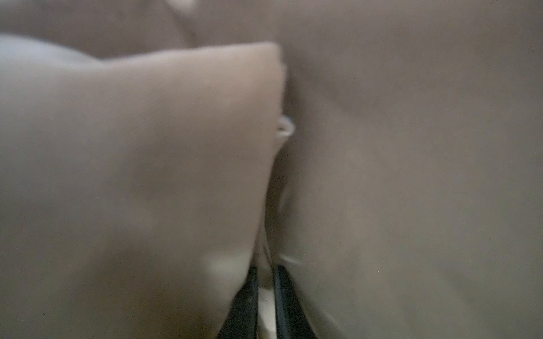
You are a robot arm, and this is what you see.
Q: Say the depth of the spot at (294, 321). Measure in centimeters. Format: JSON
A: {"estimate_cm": 6.1}
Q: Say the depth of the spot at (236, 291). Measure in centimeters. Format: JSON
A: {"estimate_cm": 8.6}
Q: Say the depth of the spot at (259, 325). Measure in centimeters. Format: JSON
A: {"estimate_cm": 8.4}
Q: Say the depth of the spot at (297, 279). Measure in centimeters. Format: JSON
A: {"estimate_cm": 8.2}
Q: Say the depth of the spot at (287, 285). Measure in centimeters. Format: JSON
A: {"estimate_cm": 7.8}
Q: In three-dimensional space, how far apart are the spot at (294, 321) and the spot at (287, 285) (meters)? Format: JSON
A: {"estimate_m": 0.017}
